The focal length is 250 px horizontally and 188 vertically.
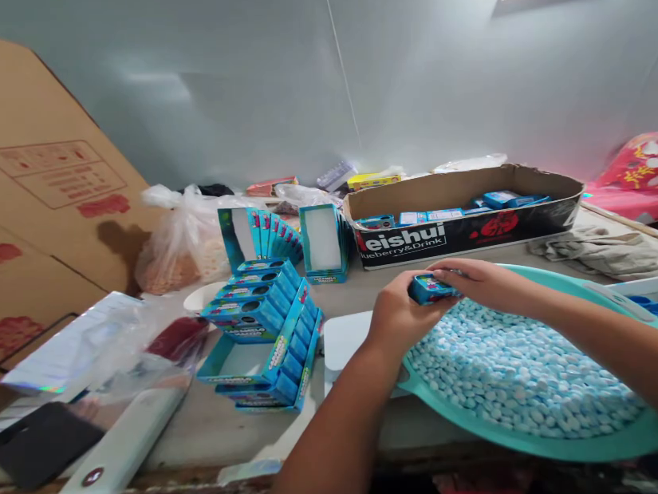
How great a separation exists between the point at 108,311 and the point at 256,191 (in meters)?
0.794

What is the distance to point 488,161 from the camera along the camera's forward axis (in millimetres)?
1017

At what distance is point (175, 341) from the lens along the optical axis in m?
0.509

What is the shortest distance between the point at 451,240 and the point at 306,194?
634 mm

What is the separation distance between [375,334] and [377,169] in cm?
107.9

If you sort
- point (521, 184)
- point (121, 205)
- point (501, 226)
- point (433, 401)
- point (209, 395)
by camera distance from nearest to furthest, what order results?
point (433, 401) → point (209, 395) → point (501, 226) → point (521, 184) → point (121, 205)

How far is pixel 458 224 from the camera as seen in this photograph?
0.486 meters

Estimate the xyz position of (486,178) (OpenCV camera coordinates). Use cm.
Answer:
(48.3, -27.8, 72.9)

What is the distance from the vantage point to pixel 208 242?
0.772m

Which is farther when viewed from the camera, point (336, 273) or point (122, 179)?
point (122, 179)

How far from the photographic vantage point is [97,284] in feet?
2.415

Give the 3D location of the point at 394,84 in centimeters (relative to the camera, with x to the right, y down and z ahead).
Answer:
(26.0, -84.4, 100.4)

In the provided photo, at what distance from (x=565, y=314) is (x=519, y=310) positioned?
1.48 inches

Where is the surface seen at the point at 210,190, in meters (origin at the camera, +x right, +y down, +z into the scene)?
(-0.491, -0.314, 1.176)

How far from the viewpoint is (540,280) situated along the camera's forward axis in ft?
1.052

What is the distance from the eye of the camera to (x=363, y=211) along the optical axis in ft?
2.709

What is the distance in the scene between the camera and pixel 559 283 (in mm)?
314

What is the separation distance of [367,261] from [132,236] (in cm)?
71.2

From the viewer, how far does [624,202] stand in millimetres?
990

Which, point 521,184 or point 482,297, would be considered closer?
point 482,297

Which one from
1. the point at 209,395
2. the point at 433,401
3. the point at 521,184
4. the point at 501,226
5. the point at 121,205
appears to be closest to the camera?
the point at 433,401

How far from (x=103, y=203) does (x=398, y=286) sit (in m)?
0.856

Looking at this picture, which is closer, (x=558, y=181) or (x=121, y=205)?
(x=558, y=181)
